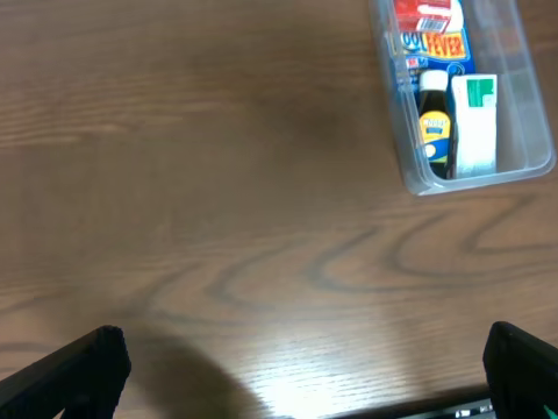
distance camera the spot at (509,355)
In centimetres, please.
Roughly 8.2 centimetres.
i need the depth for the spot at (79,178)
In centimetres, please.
Roughly 48.0 centimetres.
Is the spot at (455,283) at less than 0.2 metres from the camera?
No.
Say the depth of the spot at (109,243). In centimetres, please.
Roughly 46.5 centimetres.
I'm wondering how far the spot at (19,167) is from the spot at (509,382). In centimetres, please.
Roughly 56.1 centimetres.
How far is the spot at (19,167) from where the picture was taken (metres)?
Roughly 0.486 metres.
